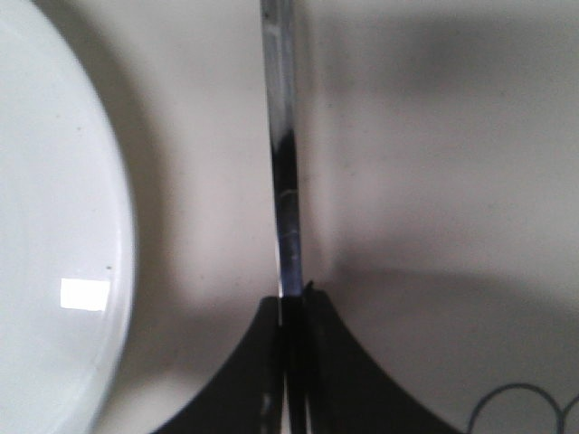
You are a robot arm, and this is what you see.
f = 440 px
What is the distance between the camera and the surface at <329, 126>?
A) 1.082 metres
B) 0.533 metres
C) 0.129 metres
D) 0.263 metres
Answer: C
Depth of the surface at <199, 34> from the viewer?
A) 0.380 metres
B) 0.078 metres
C) 0.133 metres
D) 0.225 metres
Answer: C
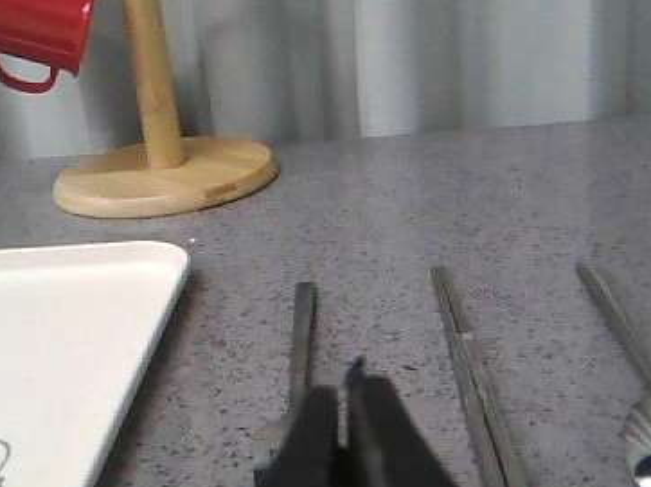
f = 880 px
What is the distance between the camera and the surface at <509, 279>?
A) 1.053 metres
B) 0.665 metres
C) 0.419 metres
Answer: C
Depth of the surface at <148, 322> from the viewer?
A) 0.405 metres
B) 0.199 metres
C) 0.097 metres
Answer: A
